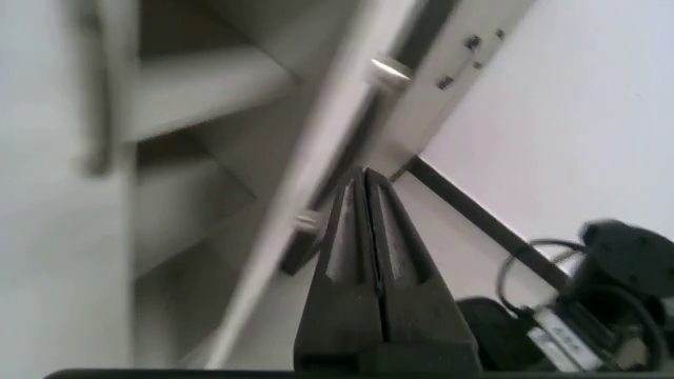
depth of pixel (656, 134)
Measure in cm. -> 75.8 cm
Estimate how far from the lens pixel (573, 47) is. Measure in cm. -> 76.3 cm
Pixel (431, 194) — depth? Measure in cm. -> 110.7 cm
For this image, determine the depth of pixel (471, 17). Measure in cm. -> 46.6 cm
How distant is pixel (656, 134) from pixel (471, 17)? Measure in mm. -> 634 mm
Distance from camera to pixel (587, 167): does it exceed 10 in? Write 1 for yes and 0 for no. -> 1
